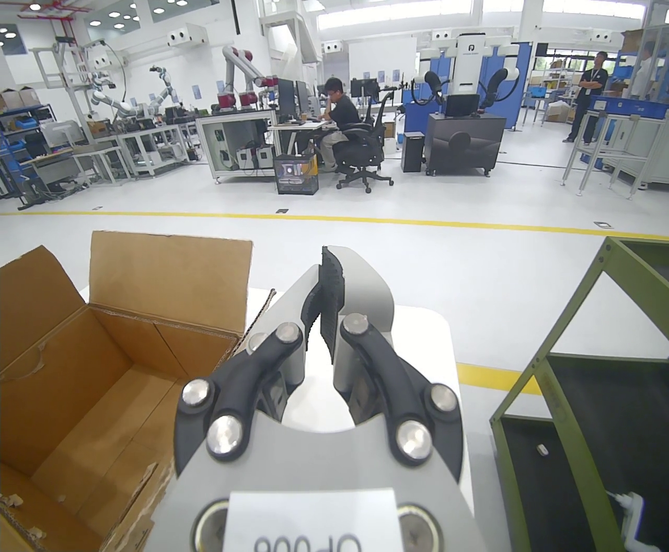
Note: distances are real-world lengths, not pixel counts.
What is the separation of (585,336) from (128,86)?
825.3 centimetres

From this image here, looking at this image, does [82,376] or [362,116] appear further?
[362,116]

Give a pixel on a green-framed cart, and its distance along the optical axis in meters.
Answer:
(585, 388), 0.516 meters

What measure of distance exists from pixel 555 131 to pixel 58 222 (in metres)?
8.73

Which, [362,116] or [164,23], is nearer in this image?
[362,116]

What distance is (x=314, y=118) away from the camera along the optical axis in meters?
3.20

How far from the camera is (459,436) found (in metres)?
0.06

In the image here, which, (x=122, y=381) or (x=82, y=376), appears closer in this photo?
(x=82, y=376)

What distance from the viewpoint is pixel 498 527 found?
0.64 meters

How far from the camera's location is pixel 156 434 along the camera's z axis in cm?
37.3

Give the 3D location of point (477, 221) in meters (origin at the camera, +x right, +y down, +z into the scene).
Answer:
(1.325, -0.411, 2.085)

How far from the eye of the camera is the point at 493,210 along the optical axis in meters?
2.23

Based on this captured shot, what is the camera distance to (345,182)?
115.41 inches

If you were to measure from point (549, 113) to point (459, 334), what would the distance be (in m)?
7.11

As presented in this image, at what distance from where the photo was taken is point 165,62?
506.1 centimetres

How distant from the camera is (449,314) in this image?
1.31 meters

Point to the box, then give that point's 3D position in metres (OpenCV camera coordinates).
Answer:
(110, 361), at (-0.384, 0.165, 0.439)

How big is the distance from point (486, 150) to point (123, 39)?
753.8cm

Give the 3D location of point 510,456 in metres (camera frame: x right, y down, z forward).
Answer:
(0.556, 0.551, 0.684)
